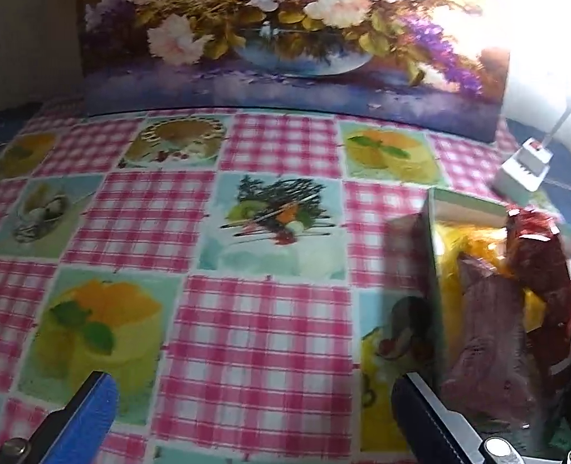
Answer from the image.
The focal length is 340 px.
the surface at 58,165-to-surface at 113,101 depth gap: 0.072m
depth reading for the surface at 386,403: 0.191m
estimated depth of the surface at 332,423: 0.181m
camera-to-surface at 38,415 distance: 0.163m
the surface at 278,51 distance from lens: 0.385m
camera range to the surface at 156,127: 0.395m
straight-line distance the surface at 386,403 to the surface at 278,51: 0.390m
